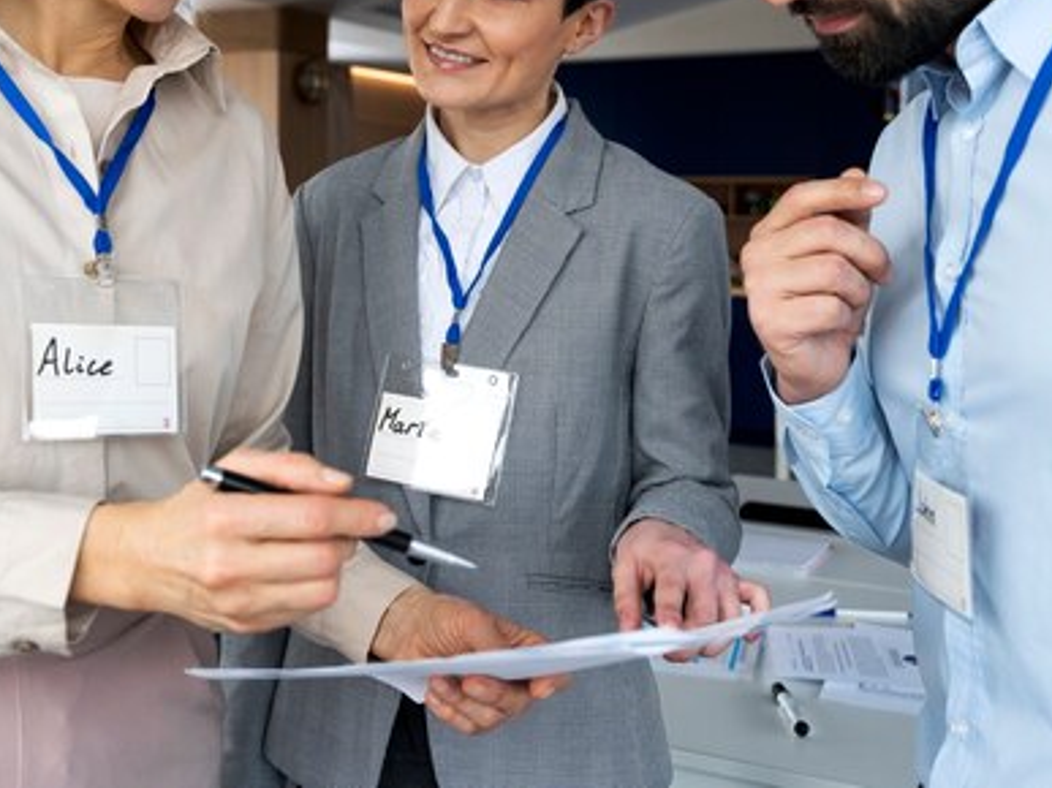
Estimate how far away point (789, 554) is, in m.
3.172
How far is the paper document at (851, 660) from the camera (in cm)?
249.6
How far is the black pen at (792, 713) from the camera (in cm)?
223.1
